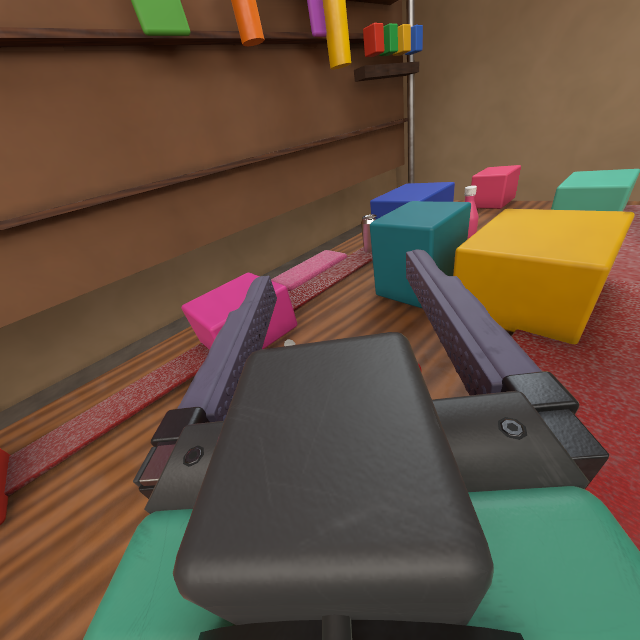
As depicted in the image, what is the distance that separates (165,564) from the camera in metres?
0.045

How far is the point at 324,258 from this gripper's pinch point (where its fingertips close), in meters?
0.823

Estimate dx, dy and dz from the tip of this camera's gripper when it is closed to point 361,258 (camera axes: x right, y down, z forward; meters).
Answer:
(0.132, -0.185, 0.773)

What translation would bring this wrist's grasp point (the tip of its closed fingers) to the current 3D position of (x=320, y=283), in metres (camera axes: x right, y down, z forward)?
(-0.009, -0.087, 0.678)

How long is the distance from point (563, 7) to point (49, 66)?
12.317 feet

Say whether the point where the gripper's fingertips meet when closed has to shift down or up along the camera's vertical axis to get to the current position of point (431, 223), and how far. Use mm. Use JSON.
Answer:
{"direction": "up", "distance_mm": 169}

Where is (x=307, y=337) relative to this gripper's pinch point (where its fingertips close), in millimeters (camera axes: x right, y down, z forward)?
(-41, 69, 489)

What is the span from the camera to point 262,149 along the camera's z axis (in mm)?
1608

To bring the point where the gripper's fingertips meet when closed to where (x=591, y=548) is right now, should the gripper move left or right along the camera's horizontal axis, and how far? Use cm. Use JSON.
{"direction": "right", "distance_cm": 2.6}

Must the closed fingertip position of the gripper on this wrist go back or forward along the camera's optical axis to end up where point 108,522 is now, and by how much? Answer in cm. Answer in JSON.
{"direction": "forward", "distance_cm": 22.3}

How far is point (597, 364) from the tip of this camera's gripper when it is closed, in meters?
0.510

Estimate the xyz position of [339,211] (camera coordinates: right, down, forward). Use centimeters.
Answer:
(25.5, -141.8, 355.9)

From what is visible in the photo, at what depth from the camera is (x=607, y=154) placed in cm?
255.2

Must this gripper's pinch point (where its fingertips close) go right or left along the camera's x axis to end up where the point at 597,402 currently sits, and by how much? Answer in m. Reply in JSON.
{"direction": "right", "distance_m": 0.376}

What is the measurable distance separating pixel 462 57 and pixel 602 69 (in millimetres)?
1264

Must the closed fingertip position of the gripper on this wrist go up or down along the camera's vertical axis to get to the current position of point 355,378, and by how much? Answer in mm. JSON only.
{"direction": "down", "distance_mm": 36}

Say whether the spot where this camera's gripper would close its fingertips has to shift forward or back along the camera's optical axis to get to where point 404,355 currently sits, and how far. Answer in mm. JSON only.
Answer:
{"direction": "back", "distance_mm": 122}

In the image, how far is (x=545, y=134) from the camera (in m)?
2.776

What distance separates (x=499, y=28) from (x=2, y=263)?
13.939 feet

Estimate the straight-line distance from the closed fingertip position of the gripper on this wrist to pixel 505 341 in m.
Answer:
0.100
